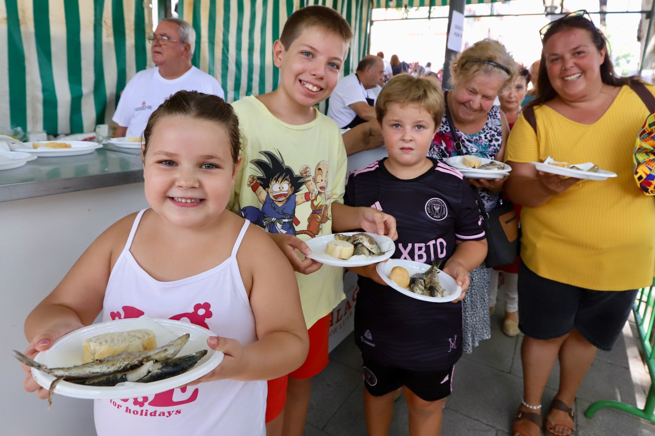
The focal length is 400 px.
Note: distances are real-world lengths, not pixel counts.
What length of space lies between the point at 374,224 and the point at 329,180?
296 mm

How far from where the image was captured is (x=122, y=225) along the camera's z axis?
4.34 ft

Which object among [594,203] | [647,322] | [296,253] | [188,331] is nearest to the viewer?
[188,331]

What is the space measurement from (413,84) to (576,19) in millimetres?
1061

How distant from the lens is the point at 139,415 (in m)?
1.25

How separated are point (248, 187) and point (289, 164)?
0.65ft

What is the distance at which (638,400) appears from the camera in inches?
114

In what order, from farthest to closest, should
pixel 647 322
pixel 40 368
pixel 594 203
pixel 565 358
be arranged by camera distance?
pixel 647 322
pixel 565 358
pixel 594 203
pixel 40 368

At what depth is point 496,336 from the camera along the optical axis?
3.71 m

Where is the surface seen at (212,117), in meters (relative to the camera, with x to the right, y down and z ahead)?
(-0.34, -0.30, 1.21)

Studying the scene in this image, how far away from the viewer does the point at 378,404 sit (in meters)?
2.05

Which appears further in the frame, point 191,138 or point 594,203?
point 594,203

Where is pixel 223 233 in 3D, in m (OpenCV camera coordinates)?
(-0.33, 0.05, 1.29)

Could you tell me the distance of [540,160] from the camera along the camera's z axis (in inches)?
88.6

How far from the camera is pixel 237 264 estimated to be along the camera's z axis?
1265 millimetres

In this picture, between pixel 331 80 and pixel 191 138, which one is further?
pixel 331 80

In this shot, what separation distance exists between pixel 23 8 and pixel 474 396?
204 inches

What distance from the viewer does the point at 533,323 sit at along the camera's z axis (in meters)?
2.39

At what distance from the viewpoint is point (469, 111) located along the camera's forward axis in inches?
92.7

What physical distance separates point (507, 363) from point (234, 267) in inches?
114

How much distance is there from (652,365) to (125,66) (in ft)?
18.9

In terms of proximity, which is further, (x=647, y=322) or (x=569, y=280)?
(x=647, y=322)

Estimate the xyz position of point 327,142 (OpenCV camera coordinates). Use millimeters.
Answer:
(-1, -352, 1855)
